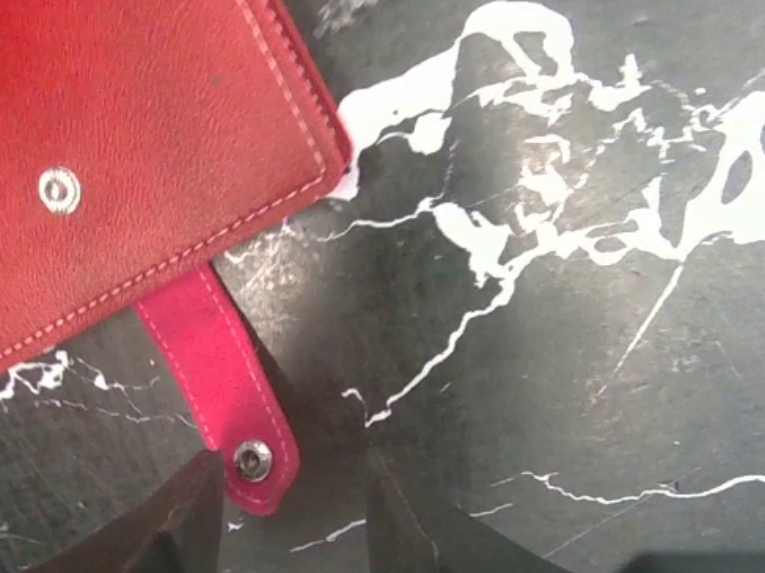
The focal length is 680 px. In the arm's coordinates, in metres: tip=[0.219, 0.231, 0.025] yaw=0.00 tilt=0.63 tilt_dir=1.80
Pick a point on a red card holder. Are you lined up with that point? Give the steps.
Red card holder: pixel (44, 142)
Where the gripper would land if lowered vertically: (299, 449)
Gap right in the image ≈ -0.047 m
Gap up in the image ≈ 0.067 m
Image right, in the arm's axes = (cos(yaw), sin(yaw)) = (cos(0.00), sin(0.00)) = (1.000, 0.000)
Image up, in the arm's axes = (-sin(yaw), cos(yaw)) = (0.000, 1.000)
Move = gap right × image right + gap up × image up = -0.047 × (1.000, 0.000) + 0.067 × (0.000, 1.000) = (-0.047, 0.067) m
New position = tip + move = (0.219, 0.231) + (-0.047, 0.067) = (0.172, 0.298) m
Length of the move = √((-0.047)² + 0.067²) = 0.082 m
Lined up (within 0.02 m)? 0.082 ≥ 0.02, so no
